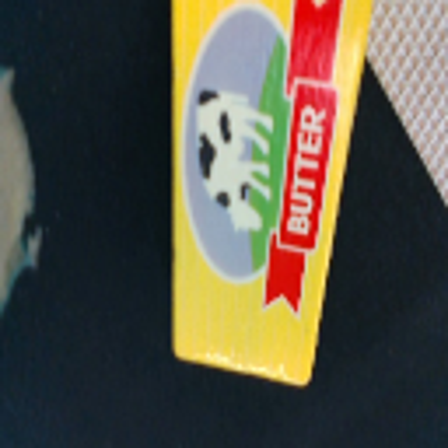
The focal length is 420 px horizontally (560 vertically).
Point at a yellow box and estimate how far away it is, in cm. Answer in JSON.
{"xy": [260, 127], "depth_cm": 7.9}
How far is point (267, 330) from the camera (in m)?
0.096
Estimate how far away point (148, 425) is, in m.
0.137
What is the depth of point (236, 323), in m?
0.093
